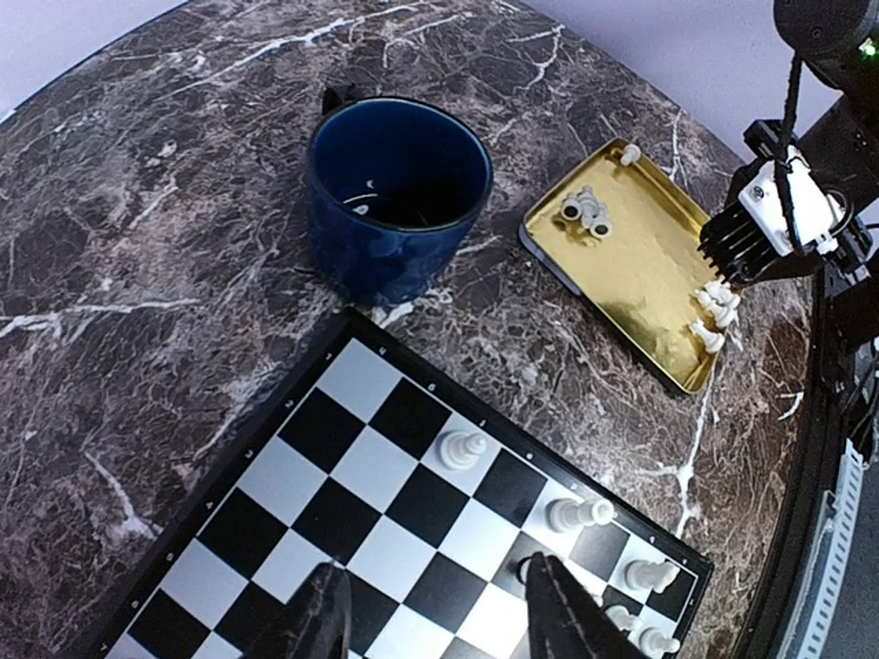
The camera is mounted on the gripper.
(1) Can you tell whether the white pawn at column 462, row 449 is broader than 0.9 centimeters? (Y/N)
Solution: Y
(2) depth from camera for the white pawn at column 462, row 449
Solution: 22.5 centimeters
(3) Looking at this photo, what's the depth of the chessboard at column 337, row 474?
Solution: 21.4 centimeters
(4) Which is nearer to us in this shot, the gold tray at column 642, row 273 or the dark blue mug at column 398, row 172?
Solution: the dark blue mug
